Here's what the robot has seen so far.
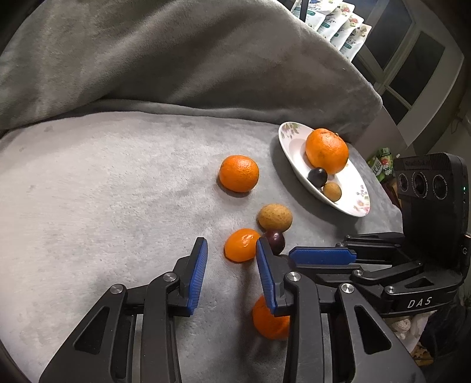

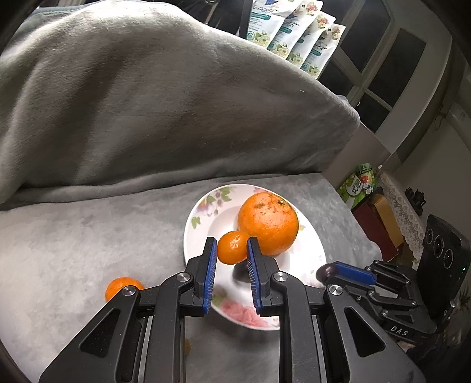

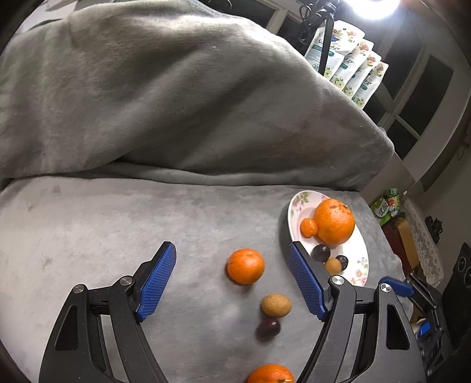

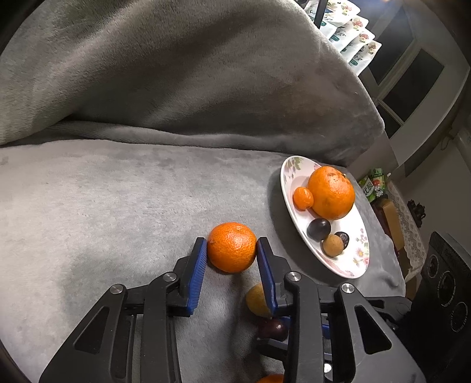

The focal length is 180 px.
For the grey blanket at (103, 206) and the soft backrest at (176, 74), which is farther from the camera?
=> The soft backrest.
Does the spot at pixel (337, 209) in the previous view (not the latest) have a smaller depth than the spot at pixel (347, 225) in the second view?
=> Yes.
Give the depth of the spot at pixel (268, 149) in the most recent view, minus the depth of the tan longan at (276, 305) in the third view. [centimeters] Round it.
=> 13 centimetres.
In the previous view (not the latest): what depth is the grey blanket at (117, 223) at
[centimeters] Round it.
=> 16 centimetres.
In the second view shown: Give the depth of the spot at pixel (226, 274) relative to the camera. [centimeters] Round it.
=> 18 centimetres.
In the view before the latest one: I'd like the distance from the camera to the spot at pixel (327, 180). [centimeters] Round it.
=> 36 centimetres.
